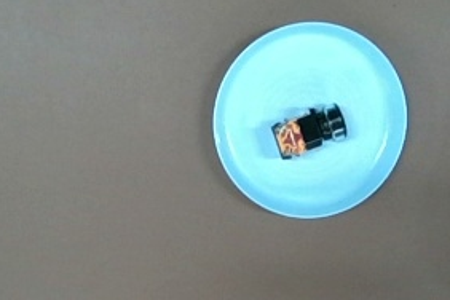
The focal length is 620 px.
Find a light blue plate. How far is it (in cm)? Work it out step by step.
Location: (307, 64)
Opposite edges: (310, 23), (310, 217)
Size in the image = 217 - 23 = 194 px
Actual size ≈ 18.6 cm
Depth = focal length × actual size / size in the image = 620 × 18.6 / 194 = 59.4 cm
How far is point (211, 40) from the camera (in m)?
0.593
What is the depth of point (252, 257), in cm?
64.1
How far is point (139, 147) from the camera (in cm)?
61.4
